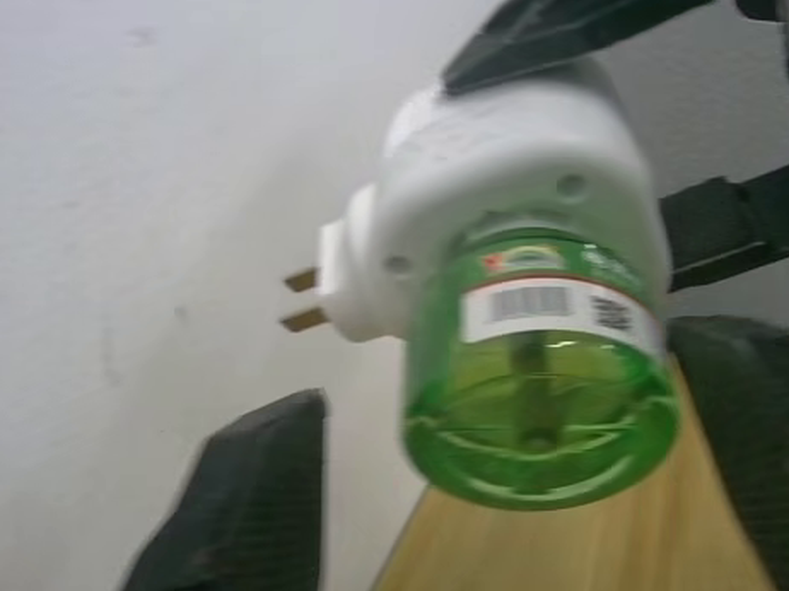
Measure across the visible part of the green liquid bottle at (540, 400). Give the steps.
Physical span ≈ 4.4 cm
Edge pixels: (540, 229), (540, 508)
Span in the image = 508 − 229 = 279 px
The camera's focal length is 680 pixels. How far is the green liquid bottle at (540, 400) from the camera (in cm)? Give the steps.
Depth = focal length × physical span / span in the image = 680 × 4.4 / 279 = 10.7 cm
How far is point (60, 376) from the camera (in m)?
0.18
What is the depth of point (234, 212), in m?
0.24
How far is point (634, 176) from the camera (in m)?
0.11
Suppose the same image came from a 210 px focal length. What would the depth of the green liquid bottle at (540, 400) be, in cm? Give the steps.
Depth = focal length × physical span / span in the image = 210 × 4.4 / 279 = 3.3 cm
